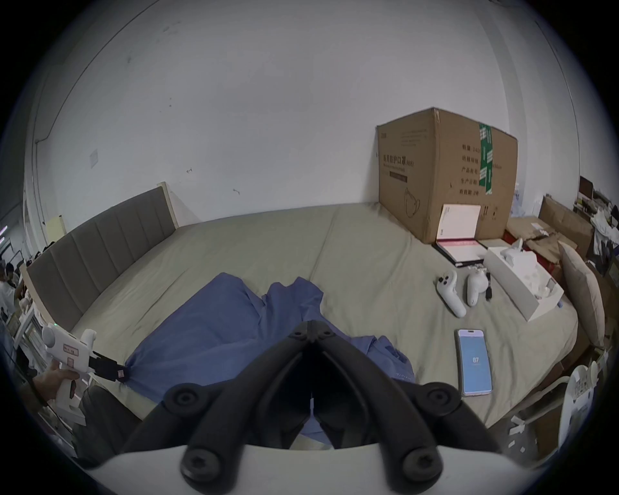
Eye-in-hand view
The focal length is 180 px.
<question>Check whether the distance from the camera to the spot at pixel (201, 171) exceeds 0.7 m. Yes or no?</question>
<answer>Yes.</answer>
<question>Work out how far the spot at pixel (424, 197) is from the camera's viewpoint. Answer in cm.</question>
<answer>Approx. 57.4 cm.</answer>
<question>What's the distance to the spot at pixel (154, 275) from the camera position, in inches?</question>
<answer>Approx. 23.2 in.</answer>
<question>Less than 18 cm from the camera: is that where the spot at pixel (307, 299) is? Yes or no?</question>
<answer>No.</answer>
